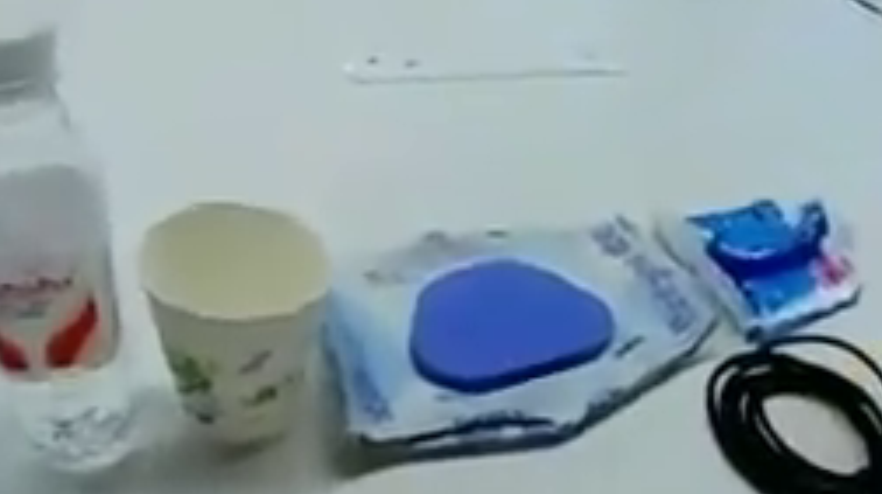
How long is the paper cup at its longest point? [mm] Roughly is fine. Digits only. 93
